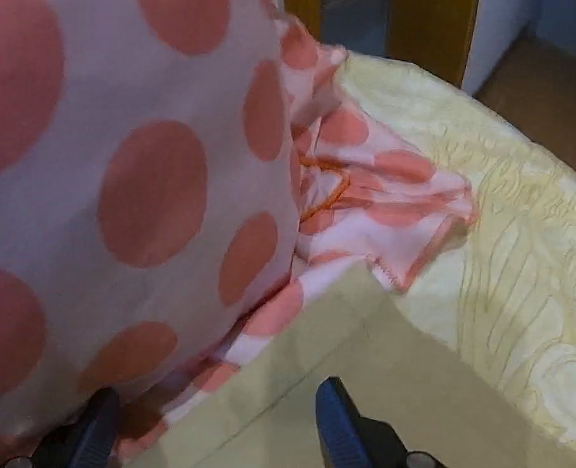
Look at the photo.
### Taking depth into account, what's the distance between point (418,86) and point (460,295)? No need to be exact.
Just about 17 centimeters.

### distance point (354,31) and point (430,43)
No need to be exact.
Straight line: 35 centimeters.

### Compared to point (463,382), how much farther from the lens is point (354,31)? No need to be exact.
About 107 centimeters.

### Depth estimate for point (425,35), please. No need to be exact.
130 centimeters.

